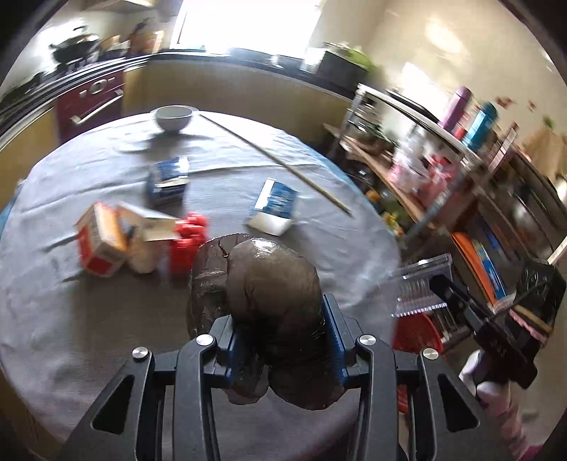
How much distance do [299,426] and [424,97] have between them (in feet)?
5.493

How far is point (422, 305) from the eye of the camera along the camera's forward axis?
0.578 feet

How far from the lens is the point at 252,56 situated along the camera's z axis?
109.2cm

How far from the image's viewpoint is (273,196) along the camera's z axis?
336 millimetres

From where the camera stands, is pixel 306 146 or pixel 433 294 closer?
pixel 433 294

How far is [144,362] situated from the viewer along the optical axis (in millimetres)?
60

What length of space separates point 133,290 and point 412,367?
0.267 meters

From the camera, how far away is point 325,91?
129.2cm

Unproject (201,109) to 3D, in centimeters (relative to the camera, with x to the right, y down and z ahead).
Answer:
(-56.0, -92.3, 121.9)

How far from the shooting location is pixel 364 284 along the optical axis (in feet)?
1.068

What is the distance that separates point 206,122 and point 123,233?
48.7 cm

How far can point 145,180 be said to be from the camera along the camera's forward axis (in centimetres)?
32.2

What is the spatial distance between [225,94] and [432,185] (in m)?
1.346

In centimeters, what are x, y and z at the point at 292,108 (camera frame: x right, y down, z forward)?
(6.6, -97.7, 136.4)

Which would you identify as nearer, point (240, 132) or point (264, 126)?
point (240, 132)

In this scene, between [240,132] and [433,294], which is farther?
[240,132]

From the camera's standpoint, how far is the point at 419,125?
3.273 feet
